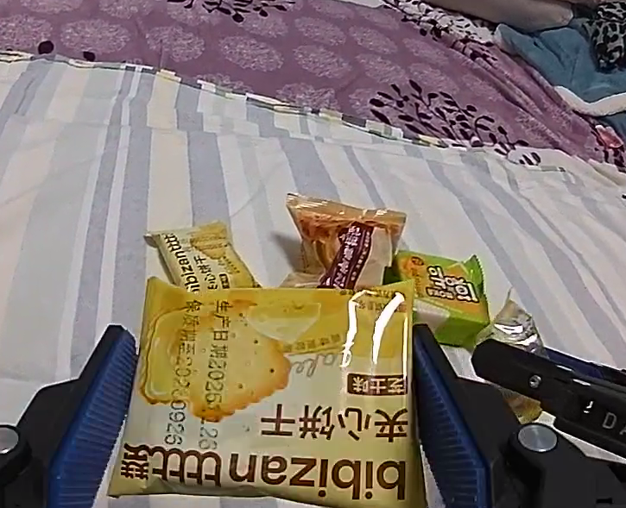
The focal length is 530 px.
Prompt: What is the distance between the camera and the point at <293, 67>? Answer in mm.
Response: ~736 millimeters

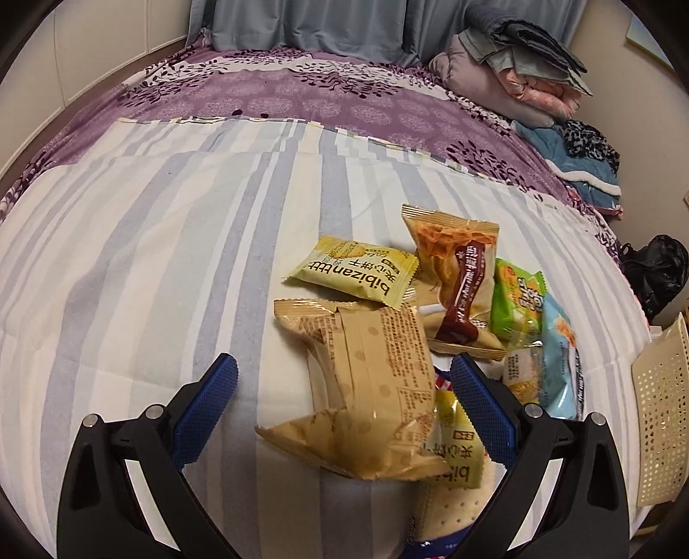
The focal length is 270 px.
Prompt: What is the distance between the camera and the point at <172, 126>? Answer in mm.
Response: ~363 millimeters

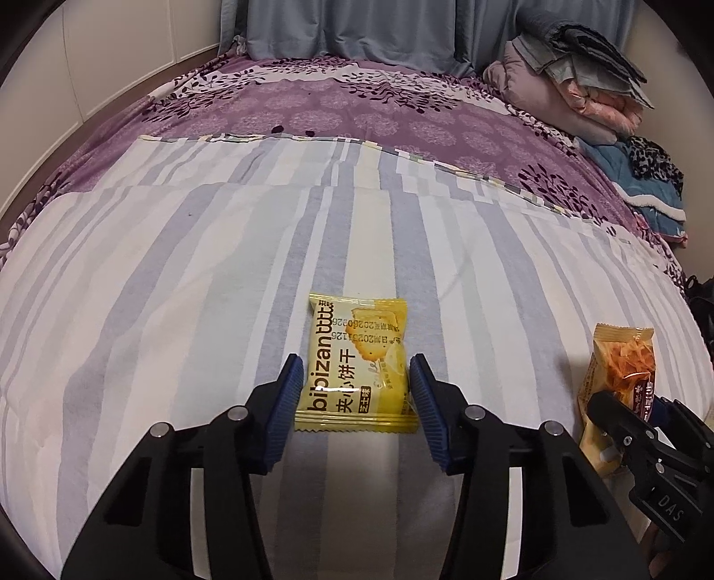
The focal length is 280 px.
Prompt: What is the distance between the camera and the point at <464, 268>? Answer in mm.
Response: ~181 millimeters

